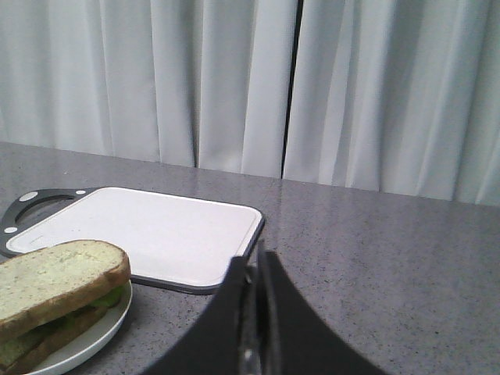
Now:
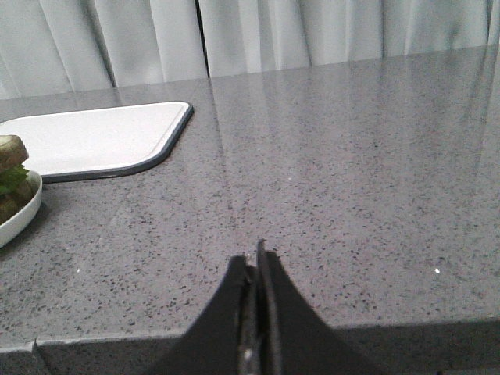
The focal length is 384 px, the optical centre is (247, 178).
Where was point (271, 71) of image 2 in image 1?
[341, 187]
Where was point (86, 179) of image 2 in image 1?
[164, 288]
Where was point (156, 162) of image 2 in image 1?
hidden
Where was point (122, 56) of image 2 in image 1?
[210, 143]
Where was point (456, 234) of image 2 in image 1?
out of view
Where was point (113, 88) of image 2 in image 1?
[195, 168]
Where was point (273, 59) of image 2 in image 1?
[344, 176]
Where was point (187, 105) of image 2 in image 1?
[259, 215]
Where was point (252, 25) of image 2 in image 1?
[333, 143]
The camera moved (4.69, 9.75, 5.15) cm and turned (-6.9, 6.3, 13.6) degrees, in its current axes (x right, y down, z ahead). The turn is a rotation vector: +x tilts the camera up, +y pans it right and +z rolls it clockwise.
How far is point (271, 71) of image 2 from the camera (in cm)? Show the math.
Same point in image 1: (341, 187)
Lens distortion: small
Without the rotation = (341, 187) rotated by (6.9, -6.3, -13.6) degrees = (292, 124)
Disparity in y = 124 − 71 = 53 px
Pixels from centre = 124 − 178 = -54 px
Depth = (focal length × move down − pixels from centre × move ahead) / disparity = (384 × 9.75 − (-54) × 5.15) / 53 = (3744 − (-278.1)) / 53 = 4022.1 / 53 = 75.9 cm
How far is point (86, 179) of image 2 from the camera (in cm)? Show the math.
Same point in image 1: (164, 288)
Lens distortion: small
Without the rotation = (164, 288) rotated by (6.9, -6.3, -13.6) degrees = (145, 263)
Disparity in y = 263 − 179 = 84 px
Pixels from centre = 263 − 178 = 85 px
Depth = (focal length × move down − pixels from centre × move ahead) / disparity = (384 × 9.75 − 85 × 5.15) / 84 = (3744 − 437.75) / 84 = 3306.25 / 84 = 39.4 cm
